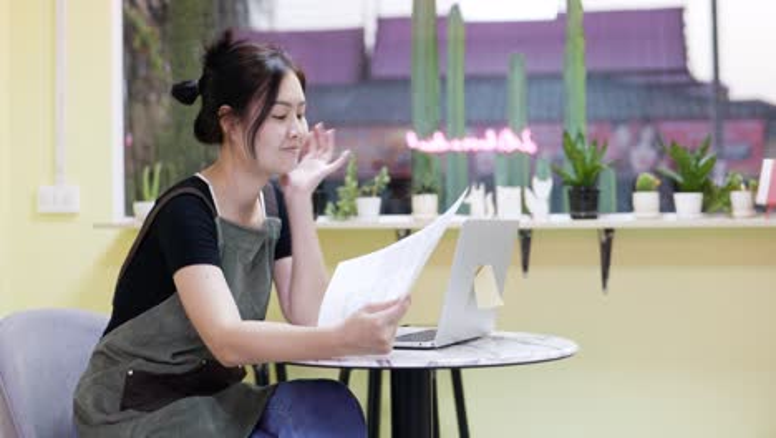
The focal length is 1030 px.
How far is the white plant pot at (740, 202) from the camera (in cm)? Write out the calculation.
Endpoints: (741, 190), (741, 218)
True size ≈ 8.0 cm
Size in the image = 218 − 190 = 28 px
Depth = focal length × true size / size in the image = 1030 × 8.0 / 28 = 294.3 cm
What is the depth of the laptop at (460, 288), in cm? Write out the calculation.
Endpoints: (510, 220), (434, 349)
True size ≈ 28.6 cm
Size in the image = √((510 − 434)² + (349 − 220)²) = 150 px
Depth = focal length × true size / size in the image = 1030 × 28.6 / 150 = 196.4 cm
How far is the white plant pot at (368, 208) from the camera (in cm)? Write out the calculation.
Endpoints: (356, 207), (381, 207)
True size ≈ 7.6 cm
Size in the image = 381 − 356 = 25 px
Depth = focal length × true size / size in the image = 1030 × 7.6 / 25 = 313.1 cm
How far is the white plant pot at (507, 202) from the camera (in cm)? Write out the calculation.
Endpoints: (508, 185), (508, 218)
True size ≈ 9.9 cm
Size in the image = 218 − 185 = 33 px
Depth = focal length × true size / size in the image = 1030 × 9.9 / 33 = 309.0 cm
